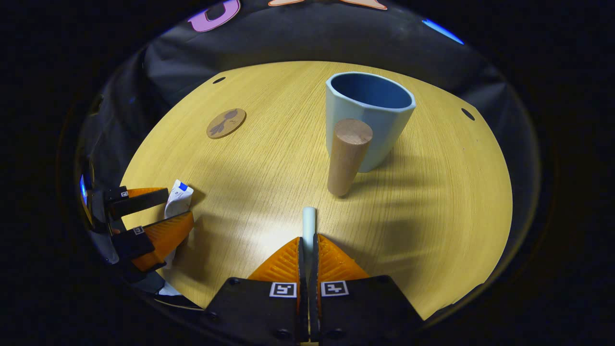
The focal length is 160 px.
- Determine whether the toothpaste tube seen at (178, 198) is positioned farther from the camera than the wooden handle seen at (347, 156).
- yes
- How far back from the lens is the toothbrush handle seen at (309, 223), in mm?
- ~145mm
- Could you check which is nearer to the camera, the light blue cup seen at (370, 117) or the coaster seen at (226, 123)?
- the light blue cup
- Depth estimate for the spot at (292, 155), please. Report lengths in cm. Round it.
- ~19cm
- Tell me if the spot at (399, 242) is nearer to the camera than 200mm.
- yes
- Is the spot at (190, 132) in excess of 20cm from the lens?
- yes
